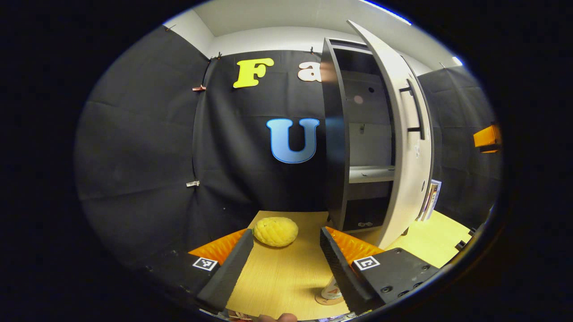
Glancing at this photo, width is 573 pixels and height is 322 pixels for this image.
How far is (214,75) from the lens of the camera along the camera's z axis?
0.81 meters

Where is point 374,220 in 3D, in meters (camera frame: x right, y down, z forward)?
(0.337, 0.251, 0.433)

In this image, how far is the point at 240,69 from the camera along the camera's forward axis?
2.657 feet

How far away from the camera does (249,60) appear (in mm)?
800

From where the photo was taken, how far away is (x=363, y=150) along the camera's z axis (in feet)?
2.02

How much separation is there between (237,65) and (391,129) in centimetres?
113.9

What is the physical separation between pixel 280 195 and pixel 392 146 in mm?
715

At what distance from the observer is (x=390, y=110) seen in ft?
1.81

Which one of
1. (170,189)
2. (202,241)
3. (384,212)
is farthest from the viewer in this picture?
(202,241)

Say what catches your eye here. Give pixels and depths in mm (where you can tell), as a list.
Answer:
- round coaster (326, 301)
- yellow bumpy fruit (275, 231): 478 mm
- wooden table (277, 277)
- grey cabinet (335, 147): 495 mm
- empty shelf (369, 173)

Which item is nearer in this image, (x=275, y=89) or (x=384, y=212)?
(x=384, y=212)

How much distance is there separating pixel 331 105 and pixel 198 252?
0.59m

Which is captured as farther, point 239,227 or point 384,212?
point 239,227

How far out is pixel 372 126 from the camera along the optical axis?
598 mm

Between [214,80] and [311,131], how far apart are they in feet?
2.78

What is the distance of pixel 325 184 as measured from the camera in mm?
847

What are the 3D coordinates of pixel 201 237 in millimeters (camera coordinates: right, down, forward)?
(-595, 597, 744)

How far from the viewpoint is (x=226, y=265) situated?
6.8cm
